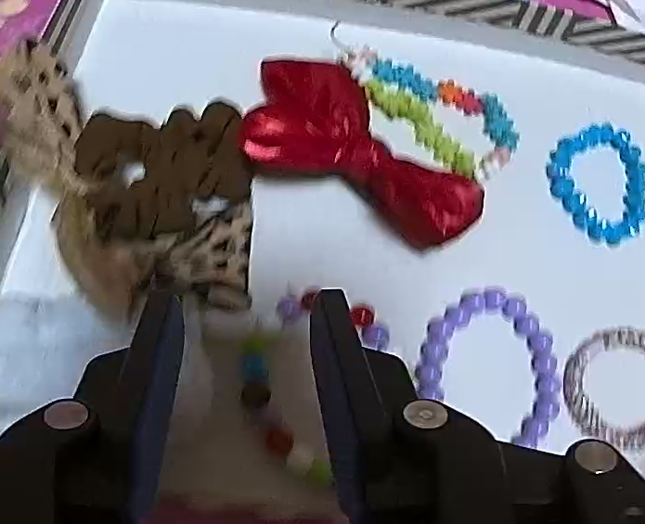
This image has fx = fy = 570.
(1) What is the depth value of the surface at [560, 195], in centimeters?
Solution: 25.0 cm
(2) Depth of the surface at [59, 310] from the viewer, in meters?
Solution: 0.169 m
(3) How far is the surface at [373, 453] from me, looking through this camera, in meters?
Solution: 0.082 m
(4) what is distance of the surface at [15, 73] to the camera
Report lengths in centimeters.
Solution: 17.0 cm
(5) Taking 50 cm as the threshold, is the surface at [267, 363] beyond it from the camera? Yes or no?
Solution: no
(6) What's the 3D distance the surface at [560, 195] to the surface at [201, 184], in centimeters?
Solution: 16.2 cm
